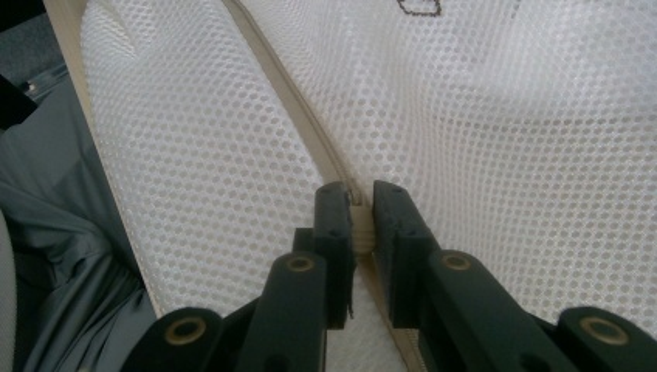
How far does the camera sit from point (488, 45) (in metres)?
0.160

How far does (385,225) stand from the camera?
0.086 m

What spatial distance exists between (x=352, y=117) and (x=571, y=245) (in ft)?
0.363

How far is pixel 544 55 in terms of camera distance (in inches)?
6.13

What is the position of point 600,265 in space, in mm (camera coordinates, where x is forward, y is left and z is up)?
(137, -112, -32)

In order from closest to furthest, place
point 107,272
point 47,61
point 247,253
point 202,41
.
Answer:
point 247,253 < point 202,41 < point 107,272 < point 47,61

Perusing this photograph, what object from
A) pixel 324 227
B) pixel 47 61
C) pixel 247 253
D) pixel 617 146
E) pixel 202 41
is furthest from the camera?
pixel 47 61

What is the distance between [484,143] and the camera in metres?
0.162

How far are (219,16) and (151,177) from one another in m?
0.069

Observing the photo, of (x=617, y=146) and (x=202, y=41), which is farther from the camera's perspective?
(x=617, y=146)

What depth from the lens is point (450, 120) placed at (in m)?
0.164

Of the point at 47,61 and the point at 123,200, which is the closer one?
the point at 123,200

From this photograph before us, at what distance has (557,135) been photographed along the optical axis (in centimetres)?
15.5

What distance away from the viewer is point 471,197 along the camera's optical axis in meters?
0.152

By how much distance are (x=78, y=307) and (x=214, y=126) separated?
0.234m

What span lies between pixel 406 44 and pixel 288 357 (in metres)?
0.154

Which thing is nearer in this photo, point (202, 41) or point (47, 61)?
point (202, 41)

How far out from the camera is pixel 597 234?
5.63 inches

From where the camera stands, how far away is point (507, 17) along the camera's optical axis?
0.522 ft

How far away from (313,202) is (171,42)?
0.083 m

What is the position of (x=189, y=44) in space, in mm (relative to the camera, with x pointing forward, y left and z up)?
(123, 51, 53)

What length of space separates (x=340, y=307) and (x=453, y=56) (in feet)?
0.449

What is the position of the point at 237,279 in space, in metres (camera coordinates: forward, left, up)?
(0.100, 0.027, -0.028)
